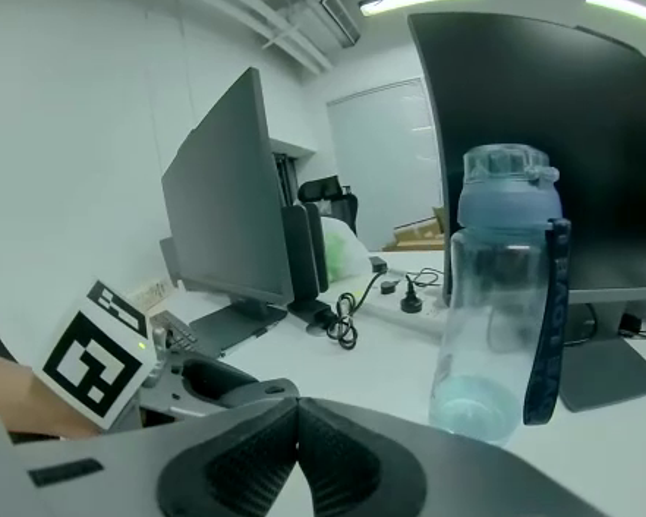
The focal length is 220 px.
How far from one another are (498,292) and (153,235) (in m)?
1.438

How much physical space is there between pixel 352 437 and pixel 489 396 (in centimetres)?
13.2

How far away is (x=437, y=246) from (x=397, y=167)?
3.489 feet

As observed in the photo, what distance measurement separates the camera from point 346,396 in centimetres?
25.4

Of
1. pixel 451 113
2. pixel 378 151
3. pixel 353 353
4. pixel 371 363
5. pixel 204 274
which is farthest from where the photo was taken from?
pixel 378 151

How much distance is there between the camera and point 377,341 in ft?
1.211

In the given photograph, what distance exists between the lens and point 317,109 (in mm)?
2661

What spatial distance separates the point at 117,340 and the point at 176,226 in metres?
0.562

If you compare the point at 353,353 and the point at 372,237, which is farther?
the point at 372,237

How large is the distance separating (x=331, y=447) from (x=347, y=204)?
1.526 m

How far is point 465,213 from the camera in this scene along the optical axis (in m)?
0.142

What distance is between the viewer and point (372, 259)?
0.804 meters

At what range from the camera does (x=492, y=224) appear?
119 millimetres

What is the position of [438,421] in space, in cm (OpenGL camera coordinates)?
(11.4, -14.8, -16.4)

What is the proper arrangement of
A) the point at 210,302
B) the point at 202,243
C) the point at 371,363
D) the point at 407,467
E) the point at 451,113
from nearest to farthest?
the point at 407,467 → the point at 451,113 → the point at 371,363 → the point at 202,243 → the point at 210,302

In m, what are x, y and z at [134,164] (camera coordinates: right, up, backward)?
(-1.035, 0.572, -0.970)

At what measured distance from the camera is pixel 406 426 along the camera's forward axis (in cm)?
6.9

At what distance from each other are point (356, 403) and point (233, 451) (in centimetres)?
23.4

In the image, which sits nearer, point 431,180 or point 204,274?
point 204,274

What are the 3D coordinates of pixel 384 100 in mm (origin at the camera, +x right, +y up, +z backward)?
(727, 1834, -2328)

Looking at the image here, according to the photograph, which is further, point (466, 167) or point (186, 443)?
point (466, 167)

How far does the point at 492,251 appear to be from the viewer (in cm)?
12.1

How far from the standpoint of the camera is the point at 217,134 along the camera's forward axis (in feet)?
1.018
